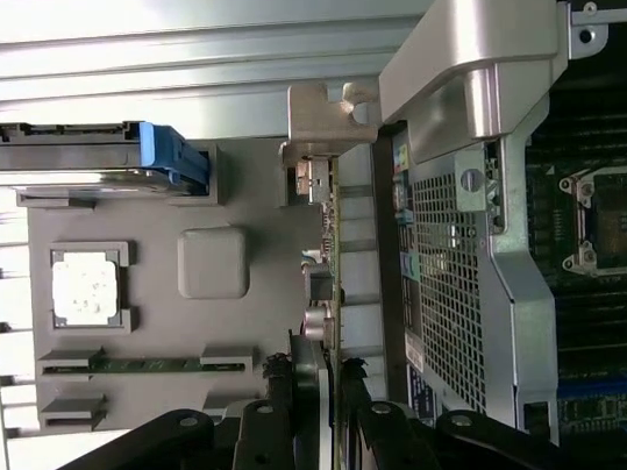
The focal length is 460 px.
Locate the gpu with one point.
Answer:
(327, 258)

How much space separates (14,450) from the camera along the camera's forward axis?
1.073 ft

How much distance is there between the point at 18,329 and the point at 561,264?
0.396 m

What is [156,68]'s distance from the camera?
0.321 metres

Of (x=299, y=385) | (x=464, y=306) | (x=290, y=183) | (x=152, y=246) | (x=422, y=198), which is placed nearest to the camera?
(x=299, y=385)

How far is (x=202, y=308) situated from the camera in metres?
0.326

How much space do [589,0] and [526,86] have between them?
0.120 feet

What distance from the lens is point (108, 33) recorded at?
1.040 feet

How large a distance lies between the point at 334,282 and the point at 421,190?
0.130 metres

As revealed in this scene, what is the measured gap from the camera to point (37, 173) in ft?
0.564

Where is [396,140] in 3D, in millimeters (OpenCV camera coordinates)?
(54, -62, 305)

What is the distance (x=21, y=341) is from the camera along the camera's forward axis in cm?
32.3

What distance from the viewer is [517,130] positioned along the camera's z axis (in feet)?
0.602

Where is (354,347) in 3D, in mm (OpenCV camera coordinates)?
(30, 83, 341)

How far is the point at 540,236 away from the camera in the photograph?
32.4cm

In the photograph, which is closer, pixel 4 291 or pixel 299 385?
pixel 299 385

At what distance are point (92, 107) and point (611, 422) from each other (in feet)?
1.435
